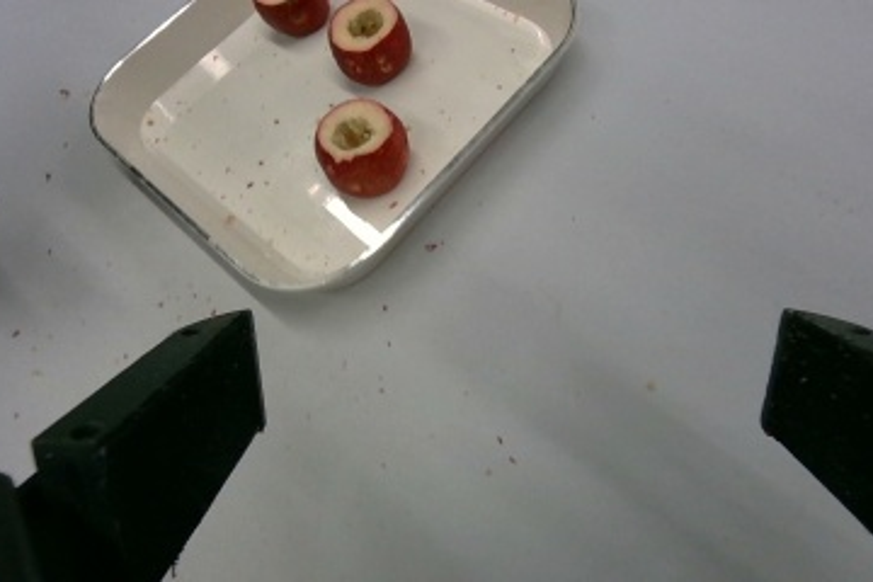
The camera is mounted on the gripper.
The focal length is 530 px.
The cored red fruit at (362, 141) is roughly 0.03 m across.
In this image, the depth of the cored red fruit at (362, 141) is roughly 0.18 m.
Along the camera's viewing axis, the shallow white rectangular tray at (212, 103) is 0.22 m out.
